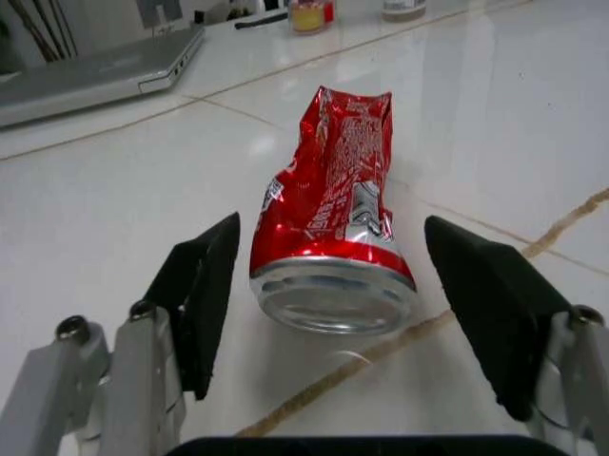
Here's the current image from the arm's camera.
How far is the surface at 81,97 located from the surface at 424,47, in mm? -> 379mm
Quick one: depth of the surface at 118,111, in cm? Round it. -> 34cm
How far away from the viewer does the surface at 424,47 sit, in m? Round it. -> 0.31m
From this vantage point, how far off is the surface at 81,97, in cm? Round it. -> 35cm
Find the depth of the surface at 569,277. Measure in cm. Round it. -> 13cm
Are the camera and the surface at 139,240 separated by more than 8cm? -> yes
